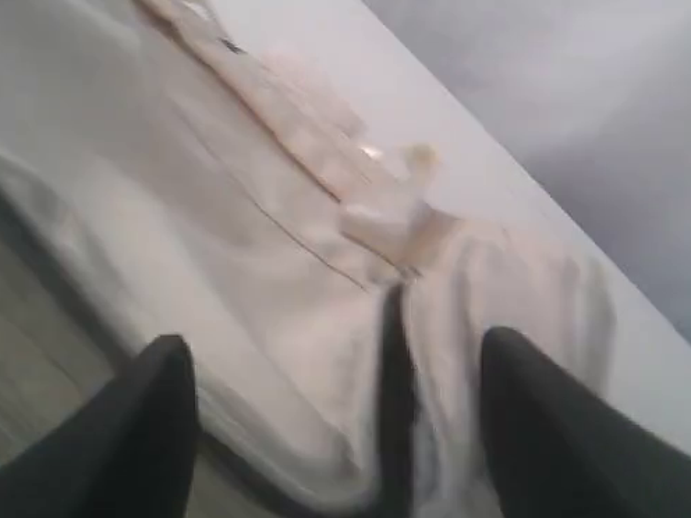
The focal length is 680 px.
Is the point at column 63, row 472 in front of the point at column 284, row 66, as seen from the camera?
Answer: Yes
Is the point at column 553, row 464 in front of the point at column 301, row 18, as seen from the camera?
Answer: Yes
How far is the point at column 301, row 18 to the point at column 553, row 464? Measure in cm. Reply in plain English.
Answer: 65.0 centimetres
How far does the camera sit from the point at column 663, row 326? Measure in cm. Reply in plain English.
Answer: It's roughly 64.6 centimetres from the lens.
